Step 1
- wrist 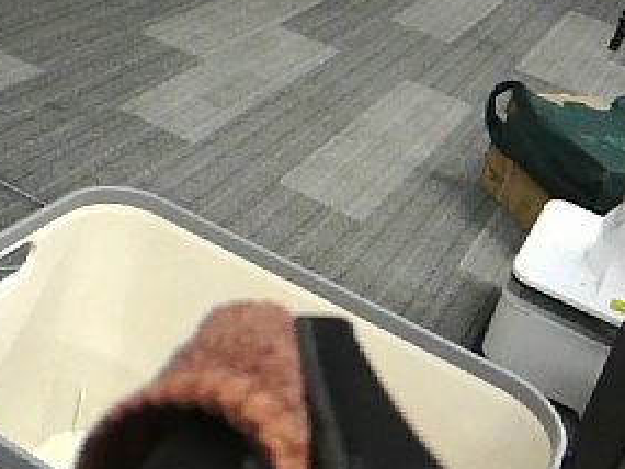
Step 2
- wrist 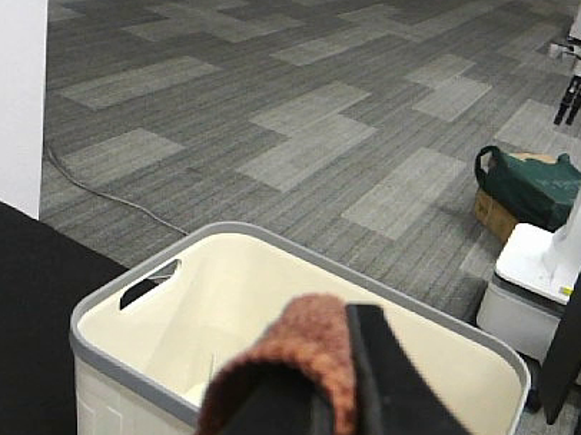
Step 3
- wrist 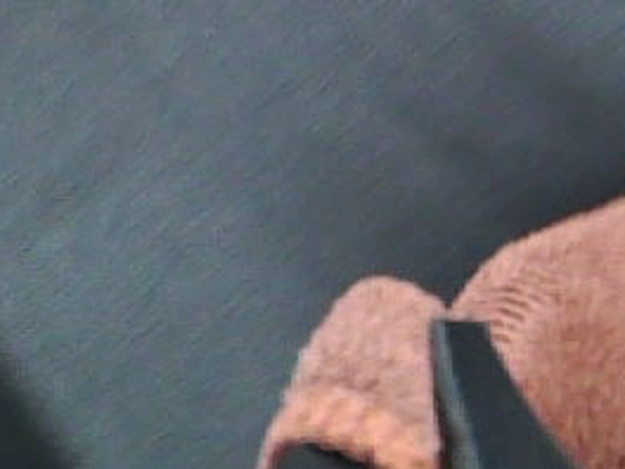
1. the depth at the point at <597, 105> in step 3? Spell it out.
forty-one centimetres
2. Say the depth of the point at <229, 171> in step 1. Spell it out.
two hundred seventy-two centimetres
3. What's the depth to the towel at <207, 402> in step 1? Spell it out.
ten centimetres
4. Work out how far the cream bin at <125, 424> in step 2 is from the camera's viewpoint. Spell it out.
fifty-nine centimetres
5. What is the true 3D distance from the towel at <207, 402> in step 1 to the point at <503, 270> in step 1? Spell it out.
two hundred sixty-one centimetres
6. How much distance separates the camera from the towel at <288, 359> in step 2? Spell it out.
ten centimetres
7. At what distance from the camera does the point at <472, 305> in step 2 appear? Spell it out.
two hundred thirty-eight centimetres
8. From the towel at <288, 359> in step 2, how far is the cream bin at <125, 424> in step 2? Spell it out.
fifty-three centimetres
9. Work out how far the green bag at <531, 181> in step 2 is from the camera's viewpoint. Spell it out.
two hundred sixty-seven centimetres
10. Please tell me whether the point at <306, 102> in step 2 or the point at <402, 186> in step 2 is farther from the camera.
the point at <306, 102> in step 2
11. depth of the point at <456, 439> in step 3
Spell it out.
nine centimetres
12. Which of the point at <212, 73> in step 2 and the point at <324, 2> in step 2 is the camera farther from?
the point at <324, 2> in step 2
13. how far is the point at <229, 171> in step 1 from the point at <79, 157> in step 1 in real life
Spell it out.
thirty-seven centimetres
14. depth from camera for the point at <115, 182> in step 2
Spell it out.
two hundred sixty-six centimetres
